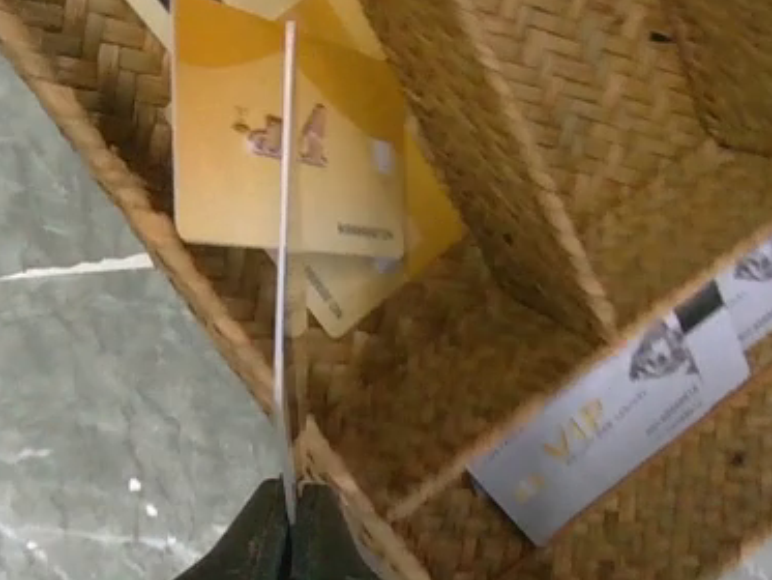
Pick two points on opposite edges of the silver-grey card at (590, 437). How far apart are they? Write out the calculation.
True size ≈ 10.6 cm
Edge pixels: (502, 507), (733, 325)
Size in the image = sqrt((733 - 502)^2 + (507 - 325)^2) = 294 px
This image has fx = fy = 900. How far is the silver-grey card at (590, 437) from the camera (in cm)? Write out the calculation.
Depth = focal length * true size / size in the image = 900 * 10.6 / 294 = 32.4 cm
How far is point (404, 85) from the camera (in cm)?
25.2
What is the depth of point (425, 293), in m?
0.281
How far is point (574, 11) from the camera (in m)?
0.263
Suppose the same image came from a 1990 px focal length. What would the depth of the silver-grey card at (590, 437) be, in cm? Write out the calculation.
Depth = focal length * true size / size in the image = 1990 * 10.6 / 294 = 71.7 cm
